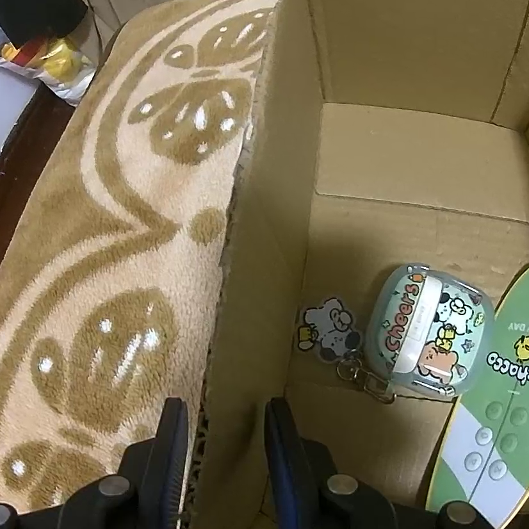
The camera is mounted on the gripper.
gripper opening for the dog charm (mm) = 30
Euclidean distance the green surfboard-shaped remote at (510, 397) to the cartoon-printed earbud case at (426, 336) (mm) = 48
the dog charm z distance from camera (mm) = 183
